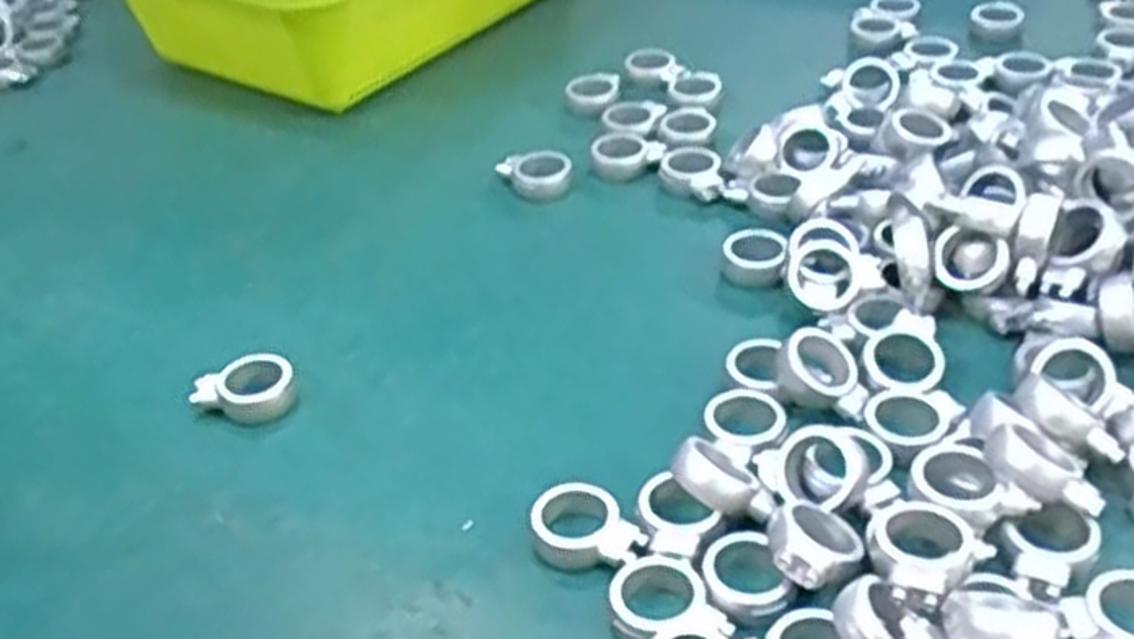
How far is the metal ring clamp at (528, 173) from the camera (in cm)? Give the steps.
Edge pixels: (494, 168), (573, 168)
True size ≈ 3.4 cm
Apparent size = 573 − 494 = 79 px
Focal length ≈ 1170 px
Distance = focal length × true size ÷ apparent size = 1170 × 3.4 ÷ 79 = 50.4 cm
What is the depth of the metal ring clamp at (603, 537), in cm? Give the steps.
Edge pixels: (532, 537), (648, 537)
True size ≈ 3.3 cm
Apparent size = 648 − 532 = 116 px
Distance = focal length × true size ÷ apparent size = 1170 × 3.3 ÷ 116 = 33.3 cm
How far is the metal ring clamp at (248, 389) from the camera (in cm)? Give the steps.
Edge pixels: (188, 396), (296, 396)
True size ≈ 3.7 cm
Apparent size = 296 − 188 = 108 px
Distance = focal length × true size ÷ apparent size = 1170 × 3.7 ÷ 108 = 40.1 cm
